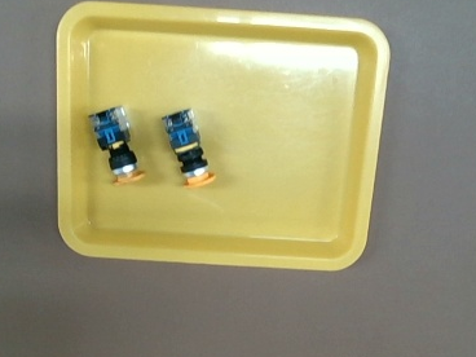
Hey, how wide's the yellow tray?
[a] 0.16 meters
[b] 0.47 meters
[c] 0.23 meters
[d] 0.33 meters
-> [d] 0.33 meters
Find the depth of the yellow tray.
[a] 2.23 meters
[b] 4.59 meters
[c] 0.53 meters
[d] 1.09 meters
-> [c] 0.53 meters
